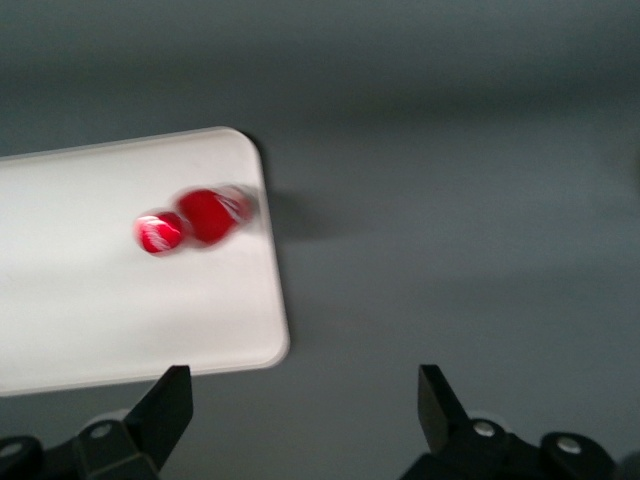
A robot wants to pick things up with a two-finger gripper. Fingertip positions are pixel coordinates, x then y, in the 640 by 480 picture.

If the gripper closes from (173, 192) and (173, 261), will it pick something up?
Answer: Yes

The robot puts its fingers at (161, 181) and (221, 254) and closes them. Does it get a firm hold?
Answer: Yes

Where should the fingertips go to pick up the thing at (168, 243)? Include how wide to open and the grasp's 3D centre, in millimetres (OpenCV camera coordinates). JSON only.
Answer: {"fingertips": [[179, 190], [203, 256]], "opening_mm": 51, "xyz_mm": [-97, -12, 281]}

